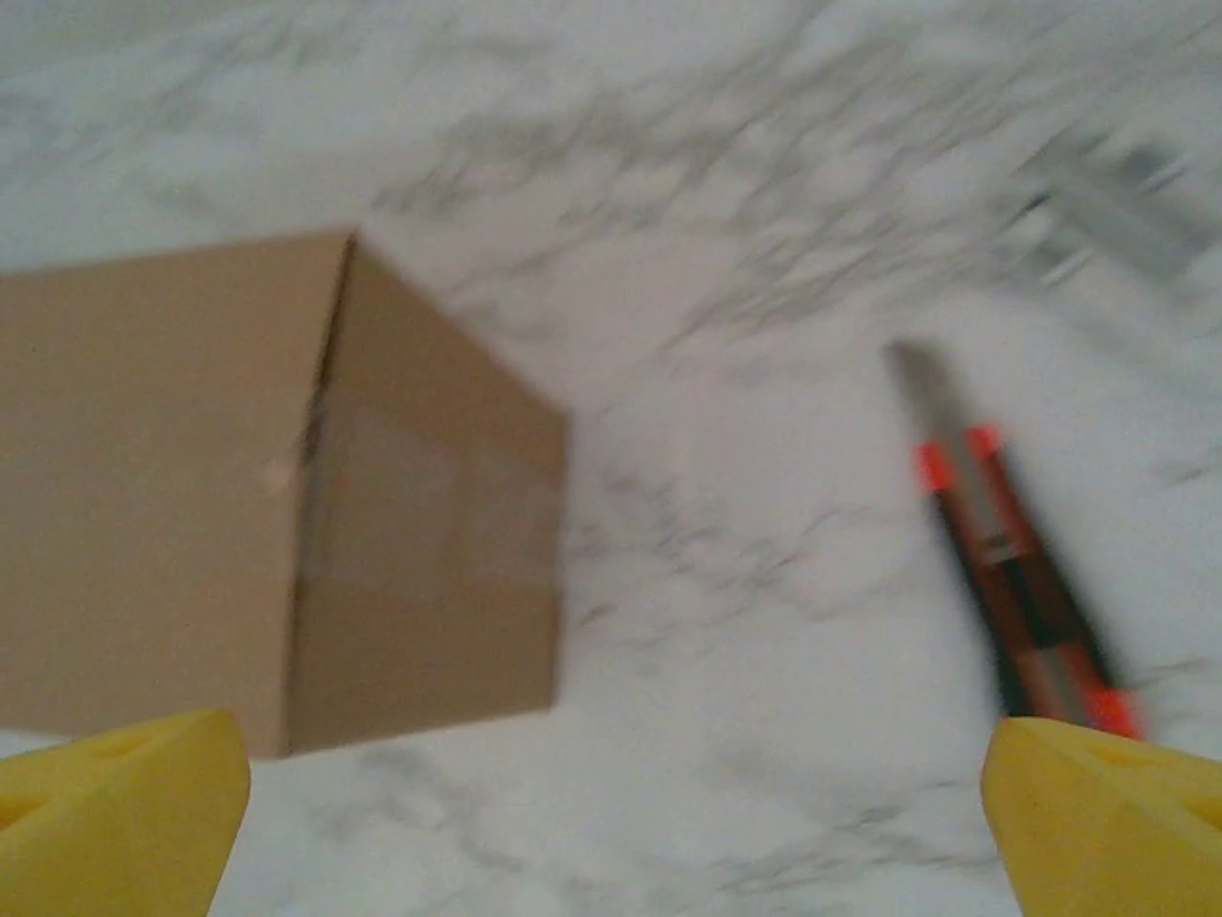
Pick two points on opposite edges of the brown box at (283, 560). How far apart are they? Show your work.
Physical size: about 12.9 cm
Opposite edges: (283, 239), (283, 751)
Size in the image = 751 - 239 = 512 px
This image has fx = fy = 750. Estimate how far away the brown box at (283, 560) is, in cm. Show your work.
Depth = focal length * physical size / size in the image = 750 * 12.9 / 512 = 18.9 cm
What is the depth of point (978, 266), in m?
0.307
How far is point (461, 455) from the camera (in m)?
0.248
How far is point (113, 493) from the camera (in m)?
0.194
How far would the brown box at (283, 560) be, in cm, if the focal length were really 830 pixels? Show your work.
Depth = focal length * physical size / size in the image = 830 * 12.9 / 512 = 20.9 cm
